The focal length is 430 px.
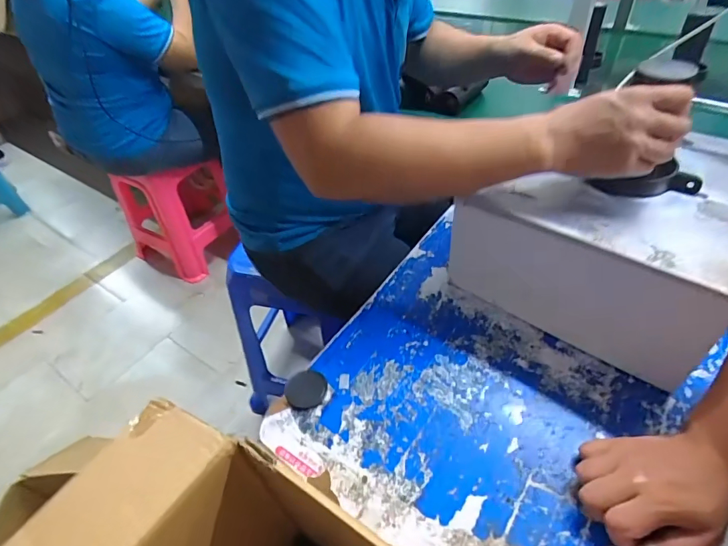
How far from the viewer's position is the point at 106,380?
1468 millimetres

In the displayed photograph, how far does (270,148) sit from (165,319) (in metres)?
1.206

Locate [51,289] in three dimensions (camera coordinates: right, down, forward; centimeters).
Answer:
(-122.9, 6.5, 169.1)

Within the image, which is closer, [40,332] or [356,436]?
[356,436]

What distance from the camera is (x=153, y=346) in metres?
1.481

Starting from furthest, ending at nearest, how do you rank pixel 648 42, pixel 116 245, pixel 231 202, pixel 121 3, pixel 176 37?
pixel 116 245 → pixel 648 42 → pixel 176 37 → pixel 121 3 → pixel 231 202

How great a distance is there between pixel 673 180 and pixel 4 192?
248.0cm

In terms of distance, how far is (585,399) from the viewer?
494mm

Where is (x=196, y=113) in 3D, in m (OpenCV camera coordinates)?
(-0.521, -0.495, 1.340)

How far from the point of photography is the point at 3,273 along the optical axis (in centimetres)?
177.8

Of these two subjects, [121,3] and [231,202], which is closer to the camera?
[231,202]

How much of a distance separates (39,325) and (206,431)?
4.890 ft

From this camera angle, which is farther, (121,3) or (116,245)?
(116,245)

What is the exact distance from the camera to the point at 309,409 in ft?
1.656

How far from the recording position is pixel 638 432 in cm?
46.8

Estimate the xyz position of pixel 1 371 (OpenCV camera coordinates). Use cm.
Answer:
(-120.9, 32.7, 143.2)

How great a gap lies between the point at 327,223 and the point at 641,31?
1297 mm

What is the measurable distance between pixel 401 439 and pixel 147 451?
28.1 cm

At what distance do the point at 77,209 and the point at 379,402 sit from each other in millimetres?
1976

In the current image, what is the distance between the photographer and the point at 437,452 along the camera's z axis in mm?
463

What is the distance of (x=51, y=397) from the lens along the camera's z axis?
139.9 cm

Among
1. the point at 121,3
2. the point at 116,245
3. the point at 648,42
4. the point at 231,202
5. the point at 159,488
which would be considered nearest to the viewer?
the point at 159,488

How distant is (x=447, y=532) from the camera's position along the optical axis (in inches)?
16.13
